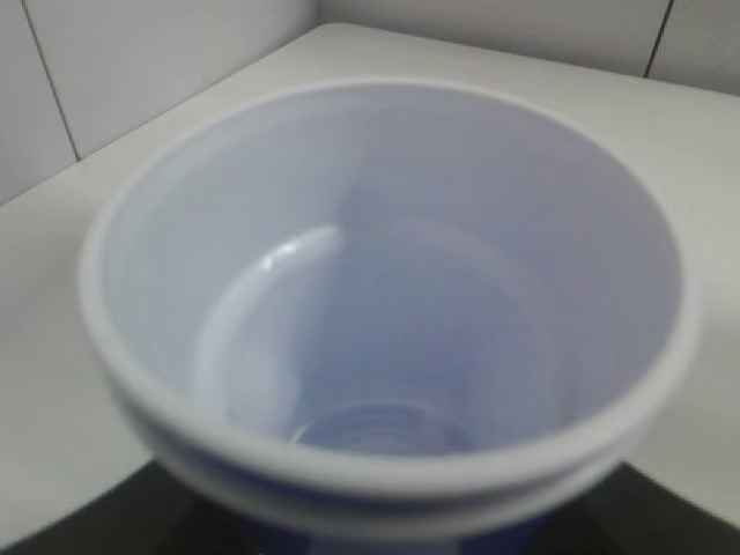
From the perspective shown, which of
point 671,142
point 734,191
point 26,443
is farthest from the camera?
point 671,142

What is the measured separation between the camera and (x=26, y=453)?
0.239 m

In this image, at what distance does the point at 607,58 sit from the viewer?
60.2cm

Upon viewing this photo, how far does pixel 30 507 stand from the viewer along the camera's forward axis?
22.3 centimetres

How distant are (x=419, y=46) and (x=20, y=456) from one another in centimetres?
54.6

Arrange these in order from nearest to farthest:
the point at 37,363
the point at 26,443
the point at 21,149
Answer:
the point at 26,443 < the point at 37,363 < the point at 21,149

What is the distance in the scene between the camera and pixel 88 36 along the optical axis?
395mm

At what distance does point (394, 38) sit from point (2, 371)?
52.6 cm

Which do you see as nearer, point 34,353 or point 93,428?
point 93,428

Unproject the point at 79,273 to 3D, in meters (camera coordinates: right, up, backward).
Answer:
(-0.164, -0.008, -0.324)

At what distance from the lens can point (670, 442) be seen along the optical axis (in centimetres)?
25.7

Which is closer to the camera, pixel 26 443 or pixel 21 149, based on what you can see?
pixel 26 443

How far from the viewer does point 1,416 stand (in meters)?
0.253

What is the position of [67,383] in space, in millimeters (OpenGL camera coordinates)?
(-141, -58, -268)

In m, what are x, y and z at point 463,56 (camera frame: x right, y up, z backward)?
(0.101, 0.220, -0.619)

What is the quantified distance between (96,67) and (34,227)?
0.424ft

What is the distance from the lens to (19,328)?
29.2 cm

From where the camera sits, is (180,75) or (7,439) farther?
(180,75)

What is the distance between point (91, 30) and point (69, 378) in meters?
0.254

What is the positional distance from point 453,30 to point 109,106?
392 millimetres

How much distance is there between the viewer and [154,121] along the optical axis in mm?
468

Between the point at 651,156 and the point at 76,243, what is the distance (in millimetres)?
425

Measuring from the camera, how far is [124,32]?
42.2 centimetres
